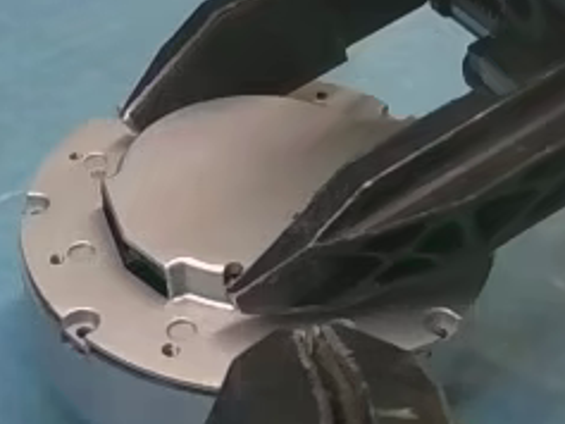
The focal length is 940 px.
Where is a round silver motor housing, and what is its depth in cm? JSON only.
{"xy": [141, 225], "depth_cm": 17.4}
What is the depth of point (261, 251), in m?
0.17
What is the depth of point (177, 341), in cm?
16.0
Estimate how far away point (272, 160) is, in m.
0.18
